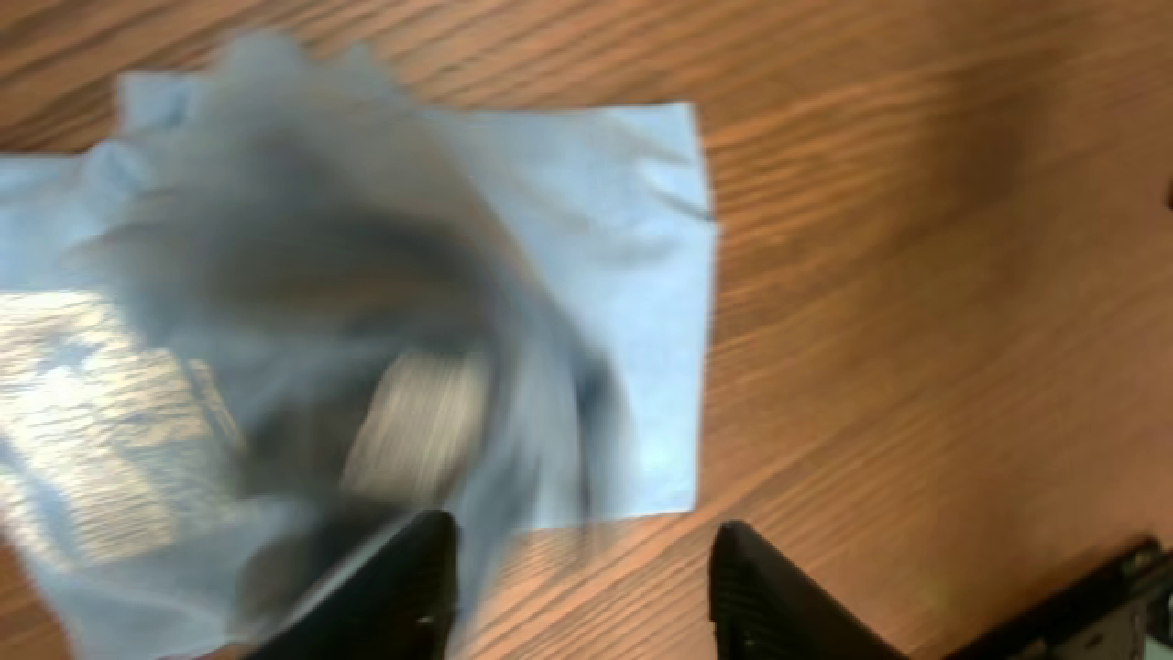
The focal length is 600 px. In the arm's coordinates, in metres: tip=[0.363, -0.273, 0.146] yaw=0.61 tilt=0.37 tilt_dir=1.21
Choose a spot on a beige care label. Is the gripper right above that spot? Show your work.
Beige care label: at (416, 442)
Going straight down, the gripper lands at: (470, 326)
Error right in the picture ≈ -0.023 m
Error up in the picture ≈ -0.046 m
Picture right, in the arm's axes = (cos(yaw), sin(yaw)) = (cos(0.61), sin(0.61)) = (0.820, 0.573)
Picture up, in the arm's axes = (-sin(yaw), cos(yaw)) = (-0.573, 0.820)
Move = error right × picture right + error up × picture up = -0.023 × (0.820, 0.573) + (-0.046) × (-0.573, 0.820) = (0.007, -0.051) m
New position = tip + move = (0.363, -0.273) + (0.007, -0.051) = (0.370, -0.324) m
Length of the move = √(0.007² + (-0.051)²) = 0.051 m
Lined up (within 0.02 m)? 0.051 ≥ 0.02, so no
